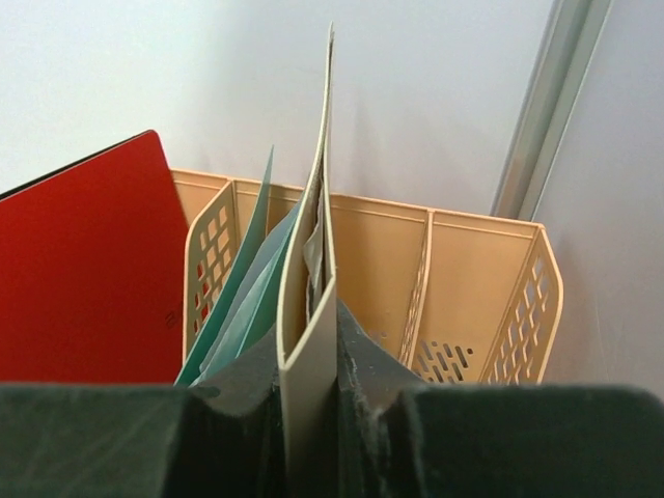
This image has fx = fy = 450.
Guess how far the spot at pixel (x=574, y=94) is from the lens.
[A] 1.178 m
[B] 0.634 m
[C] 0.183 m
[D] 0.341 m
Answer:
[D]
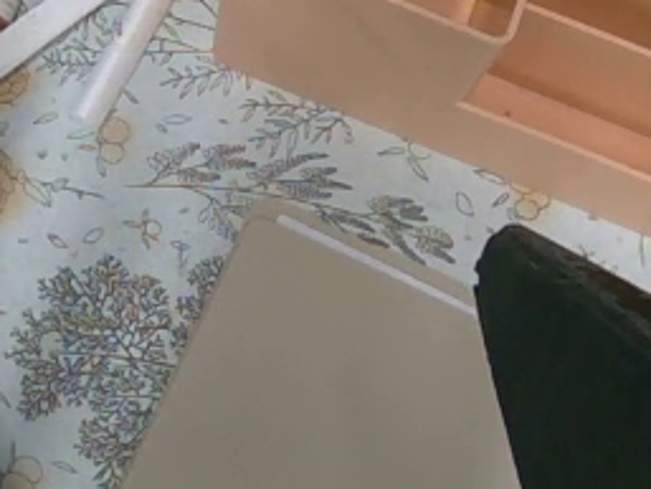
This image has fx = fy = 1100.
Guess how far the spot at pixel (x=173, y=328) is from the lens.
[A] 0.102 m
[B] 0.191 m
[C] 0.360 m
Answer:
[C]
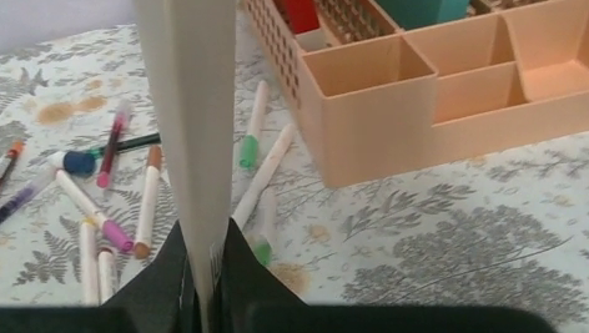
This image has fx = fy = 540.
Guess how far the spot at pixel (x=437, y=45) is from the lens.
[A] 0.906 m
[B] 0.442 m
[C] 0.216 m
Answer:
[B]
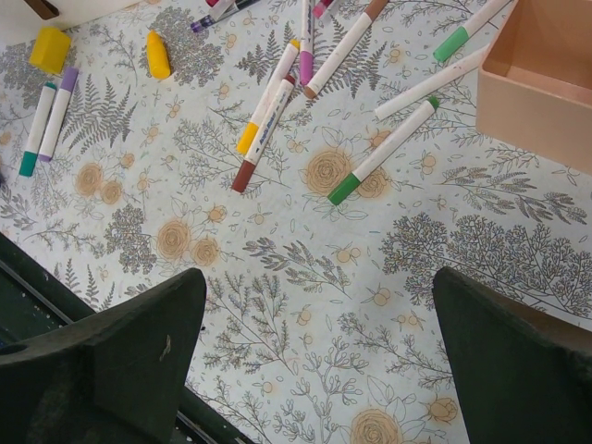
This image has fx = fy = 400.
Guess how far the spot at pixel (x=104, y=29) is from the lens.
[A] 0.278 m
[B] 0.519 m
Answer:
[B]
